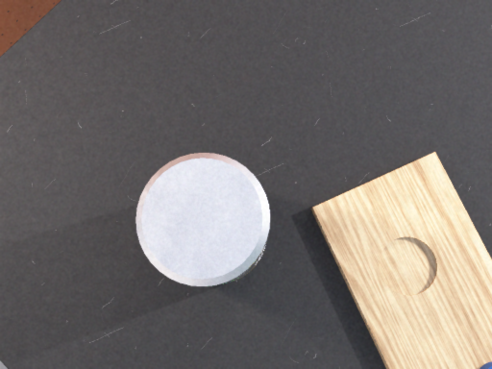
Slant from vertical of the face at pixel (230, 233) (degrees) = 90
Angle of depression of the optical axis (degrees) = 80
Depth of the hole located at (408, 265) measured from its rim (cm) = 0.3
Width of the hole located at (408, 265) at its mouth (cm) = 4.1
